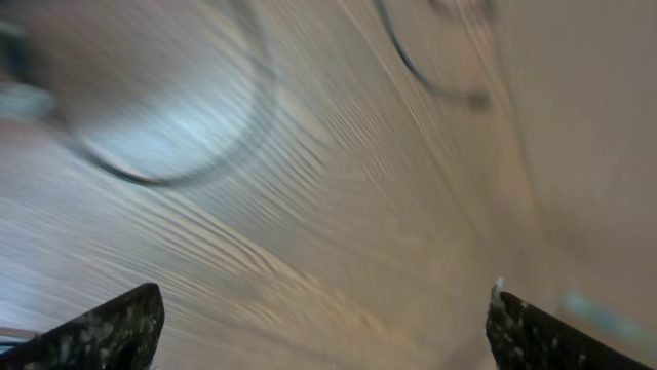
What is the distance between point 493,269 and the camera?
665mm

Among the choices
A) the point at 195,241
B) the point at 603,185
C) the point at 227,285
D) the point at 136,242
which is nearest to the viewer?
the point at 136,242

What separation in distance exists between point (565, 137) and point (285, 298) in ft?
1.528

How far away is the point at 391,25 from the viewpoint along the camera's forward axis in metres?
0.321

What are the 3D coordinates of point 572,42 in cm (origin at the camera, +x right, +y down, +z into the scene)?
(26.9, -15.9, 36.6)

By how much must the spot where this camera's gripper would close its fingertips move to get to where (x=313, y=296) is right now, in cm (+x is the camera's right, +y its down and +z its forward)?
(-1.7, 9.1, 28.1)

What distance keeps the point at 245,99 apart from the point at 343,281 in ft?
0.795

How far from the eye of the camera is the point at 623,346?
3.199ft

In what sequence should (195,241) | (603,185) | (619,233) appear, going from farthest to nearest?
(619,233)
(603,185)
(195,241)

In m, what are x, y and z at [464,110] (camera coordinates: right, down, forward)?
(0.177, -0.099, 0.436)

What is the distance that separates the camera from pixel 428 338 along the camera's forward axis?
58.7 cm

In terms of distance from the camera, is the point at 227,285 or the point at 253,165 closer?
the point at 253,165

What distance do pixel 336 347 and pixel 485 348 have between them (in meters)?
0.539

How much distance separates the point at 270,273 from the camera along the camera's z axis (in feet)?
1.078

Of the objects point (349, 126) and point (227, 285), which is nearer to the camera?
point (227, 285)

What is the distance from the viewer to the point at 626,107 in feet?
1.281

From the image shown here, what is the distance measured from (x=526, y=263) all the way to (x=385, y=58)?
0.674 metres

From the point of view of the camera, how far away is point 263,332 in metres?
0.347

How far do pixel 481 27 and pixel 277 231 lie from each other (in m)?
0.344

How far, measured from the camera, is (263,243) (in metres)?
0.312

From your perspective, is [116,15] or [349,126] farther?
[349,126]

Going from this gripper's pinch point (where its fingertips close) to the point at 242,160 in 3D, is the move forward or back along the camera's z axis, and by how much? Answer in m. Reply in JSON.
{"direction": "forward", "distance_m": 0.178}

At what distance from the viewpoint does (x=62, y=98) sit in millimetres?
193

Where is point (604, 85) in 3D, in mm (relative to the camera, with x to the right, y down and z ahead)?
(321, -117, 386)

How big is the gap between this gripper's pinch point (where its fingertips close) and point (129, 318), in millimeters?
50

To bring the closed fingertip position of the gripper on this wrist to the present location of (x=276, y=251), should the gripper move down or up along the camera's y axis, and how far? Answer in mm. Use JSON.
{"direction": "down", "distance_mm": 30}
